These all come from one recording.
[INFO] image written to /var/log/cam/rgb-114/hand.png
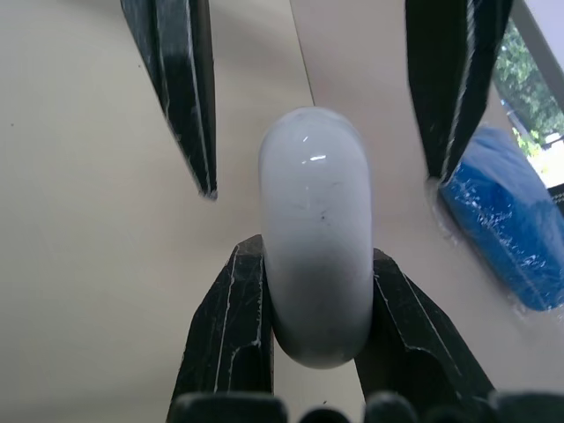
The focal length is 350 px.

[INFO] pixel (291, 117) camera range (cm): 7.1
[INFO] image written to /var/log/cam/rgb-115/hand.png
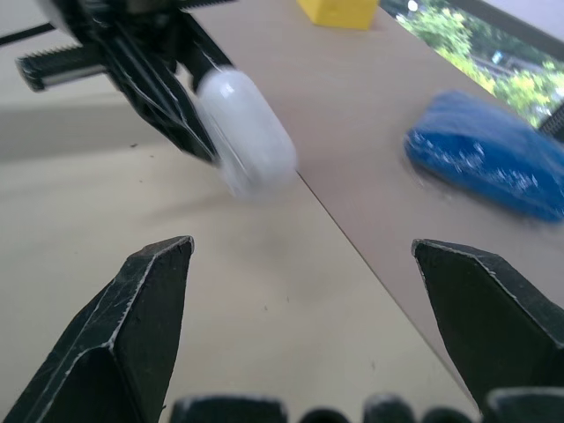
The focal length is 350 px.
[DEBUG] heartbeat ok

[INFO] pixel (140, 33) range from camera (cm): 14.6
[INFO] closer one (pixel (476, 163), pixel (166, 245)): pixel (166, 245)
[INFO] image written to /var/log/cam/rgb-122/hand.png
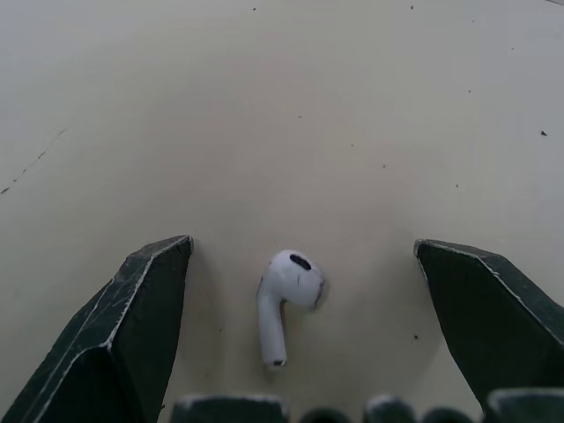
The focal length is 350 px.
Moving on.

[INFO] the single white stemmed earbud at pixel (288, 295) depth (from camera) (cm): 9.6
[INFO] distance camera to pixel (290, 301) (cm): 9.6
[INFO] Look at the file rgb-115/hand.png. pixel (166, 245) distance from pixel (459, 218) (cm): 29.4
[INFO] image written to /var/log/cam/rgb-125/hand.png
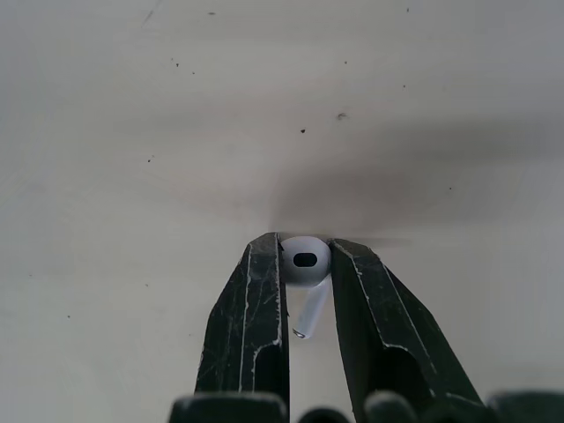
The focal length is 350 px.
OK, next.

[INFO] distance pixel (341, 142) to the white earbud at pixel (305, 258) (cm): 3.5
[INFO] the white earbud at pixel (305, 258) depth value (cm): 9.3
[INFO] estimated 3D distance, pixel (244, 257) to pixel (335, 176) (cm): 3.8
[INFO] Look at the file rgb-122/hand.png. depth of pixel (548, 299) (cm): 6.4
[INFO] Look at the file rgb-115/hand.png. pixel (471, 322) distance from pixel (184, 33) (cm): 15.4
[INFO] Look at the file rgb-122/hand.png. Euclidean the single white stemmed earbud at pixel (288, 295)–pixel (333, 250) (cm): 1.9
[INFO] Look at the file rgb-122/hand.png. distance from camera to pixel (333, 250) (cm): 10.3
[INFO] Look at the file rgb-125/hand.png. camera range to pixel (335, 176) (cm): 10.2
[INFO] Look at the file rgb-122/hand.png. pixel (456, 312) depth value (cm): 8.2
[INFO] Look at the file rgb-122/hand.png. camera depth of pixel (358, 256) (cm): 10.3
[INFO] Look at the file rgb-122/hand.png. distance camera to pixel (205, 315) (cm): 9.7
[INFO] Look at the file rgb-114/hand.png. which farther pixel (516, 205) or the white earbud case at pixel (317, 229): pixel (516, 205)
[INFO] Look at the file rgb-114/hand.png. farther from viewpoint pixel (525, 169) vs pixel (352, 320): pixel (525, 169)
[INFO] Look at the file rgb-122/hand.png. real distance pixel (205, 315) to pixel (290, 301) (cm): 2.4
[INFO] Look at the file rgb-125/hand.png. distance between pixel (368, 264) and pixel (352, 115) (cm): 4.3
